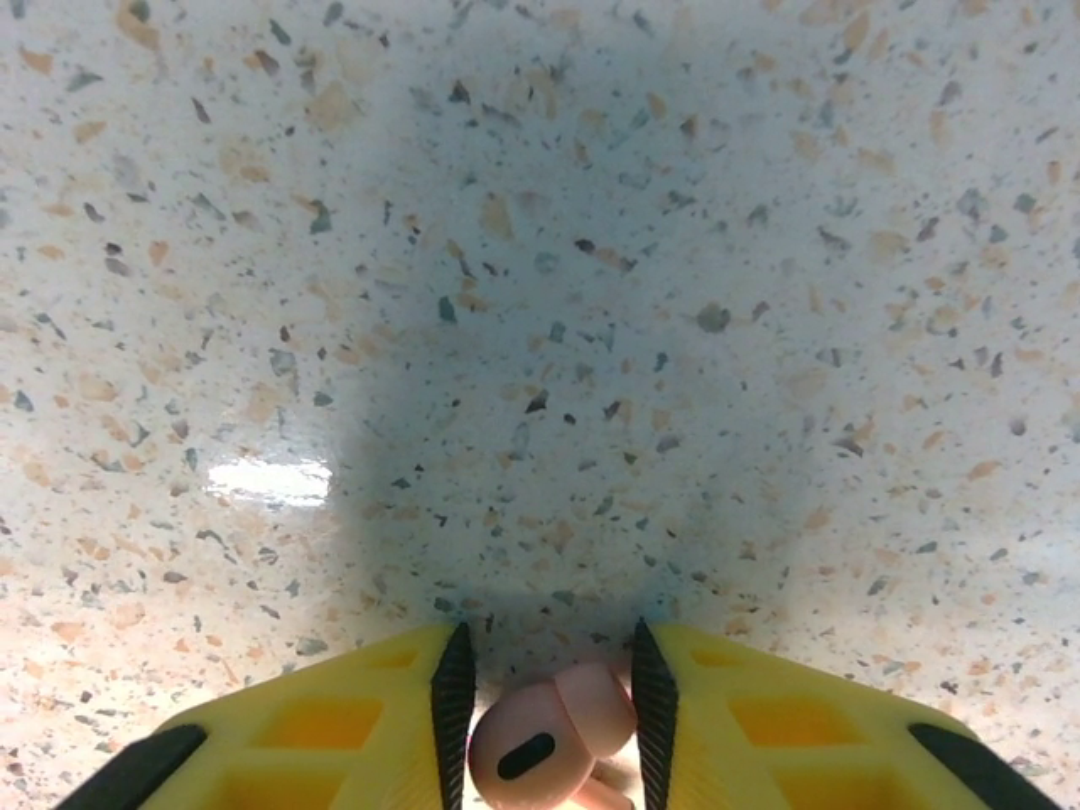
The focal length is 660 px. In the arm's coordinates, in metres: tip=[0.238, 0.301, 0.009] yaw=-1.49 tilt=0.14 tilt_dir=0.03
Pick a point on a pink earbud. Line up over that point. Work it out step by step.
Pink earbud: at (544, 751)
Where the gripper would land: (552, 657)
Error right in the image ≈ -0.002 m
Error up in the image ≈ -0.008 m
Image right, in the arm's axes = (cos(yaw), sin(yaw)) = (cos(-1.49), sin(-1.49)) = (0.081, -0.997)
Image up, in the arm's axes = (-sin(yaw), cos(yaw)) = (0.997, 0.081)
Move = error right × image right + error up × image up = -0.002 × (0.081, -0.997) + (-0.008) × (0.997, 0.081) = (-0.008, 0.001) m
New position = tip + move = (0.238, 0.301) + (-0.008, 0.001) = (0.230, 0.302) m
Length of the move = √((-0.008)² + 0.001²) = 0.008 m
Already lined up (within 0.02 m)? 0.008 < 0.02, so yes
